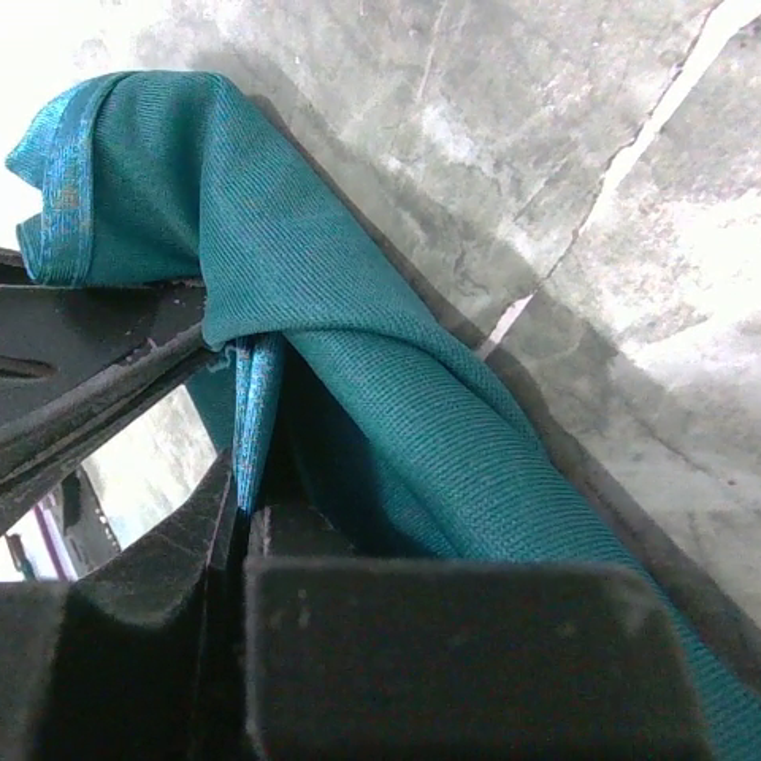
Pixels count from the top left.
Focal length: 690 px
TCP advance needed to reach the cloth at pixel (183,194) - 0.9 inches
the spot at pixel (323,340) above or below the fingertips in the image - Above
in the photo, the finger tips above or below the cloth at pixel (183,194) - Below
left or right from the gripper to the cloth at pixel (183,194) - Left
